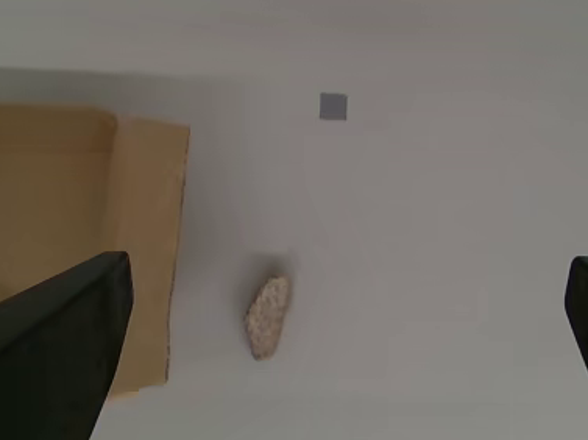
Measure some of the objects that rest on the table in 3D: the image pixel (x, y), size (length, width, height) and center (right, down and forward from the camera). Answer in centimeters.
brown rock: [267, 311]; [6.5, 2.9, 3.0]; [-2.2, 7.7, 49.2] cm

